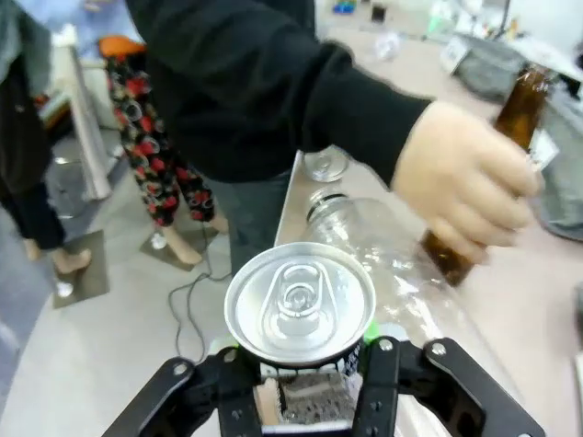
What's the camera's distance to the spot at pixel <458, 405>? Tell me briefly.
78 mm.
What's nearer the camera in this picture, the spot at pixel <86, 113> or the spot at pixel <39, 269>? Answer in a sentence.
The spot at pixel <39, 269> is in front.
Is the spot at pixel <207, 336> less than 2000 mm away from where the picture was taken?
Yes.
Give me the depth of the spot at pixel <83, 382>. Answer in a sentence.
The spot at pixel <83, 382> sits about 919 mm away.
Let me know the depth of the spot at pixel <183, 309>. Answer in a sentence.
The camera is 1169 mm from the spot at pixel <183, 309>.
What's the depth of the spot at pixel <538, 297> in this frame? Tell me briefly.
Roughly 254 mm from the viewpoint.
